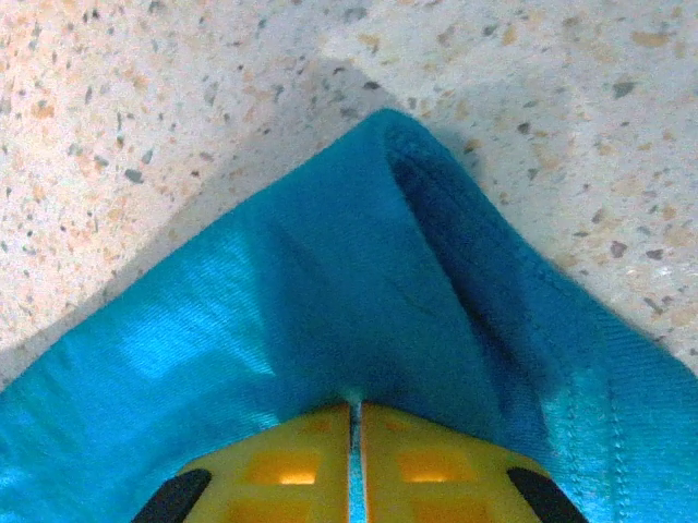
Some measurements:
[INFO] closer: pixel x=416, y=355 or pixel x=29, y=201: Pixel x=416, y=355
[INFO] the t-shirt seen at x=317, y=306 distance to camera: 8.7cm
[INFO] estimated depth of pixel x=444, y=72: 7.5cm
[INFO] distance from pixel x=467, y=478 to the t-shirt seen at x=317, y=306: 4.1cm
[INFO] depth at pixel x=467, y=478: 6.3cm
